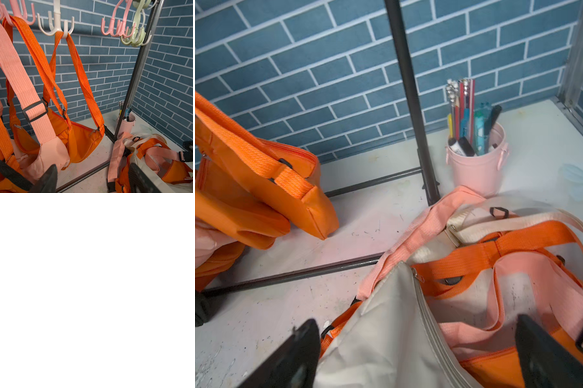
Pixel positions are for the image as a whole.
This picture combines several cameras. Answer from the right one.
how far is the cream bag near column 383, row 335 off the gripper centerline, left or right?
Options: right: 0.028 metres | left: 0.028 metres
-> left: 0.028 metres
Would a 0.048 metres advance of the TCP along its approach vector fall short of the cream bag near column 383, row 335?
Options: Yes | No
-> Yes
